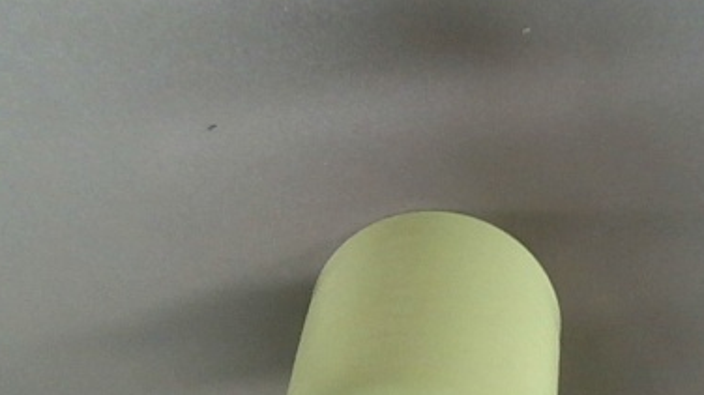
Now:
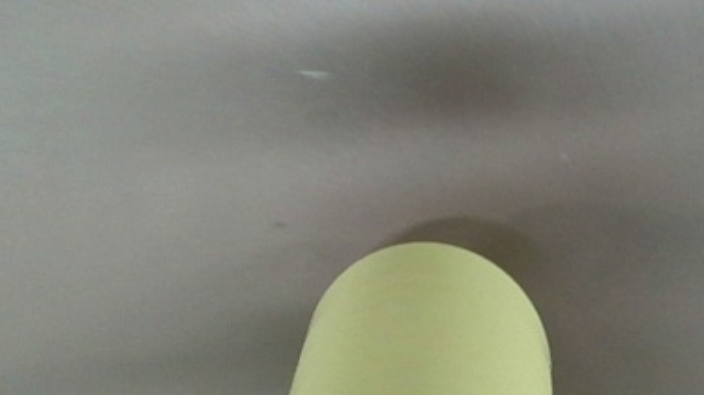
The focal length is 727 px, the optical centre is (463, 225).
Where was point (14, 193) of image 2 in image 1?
out of view
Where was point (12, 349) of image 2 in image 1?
out of view
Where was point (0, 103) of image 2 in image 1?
out of view
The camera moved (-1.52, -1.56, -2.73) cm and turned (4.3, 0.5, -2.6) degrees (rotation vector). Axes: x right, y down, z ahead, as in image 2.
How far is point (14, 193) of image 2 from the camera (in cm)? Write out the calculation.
In image 1: out of view, so can't triangulate
Estimated depth ≈ 22.9 cm
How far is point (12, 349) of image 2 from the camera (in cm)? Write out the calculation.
In image 1: out of view, so can't triangulate
Estimated depth ≈ 24.3 cm
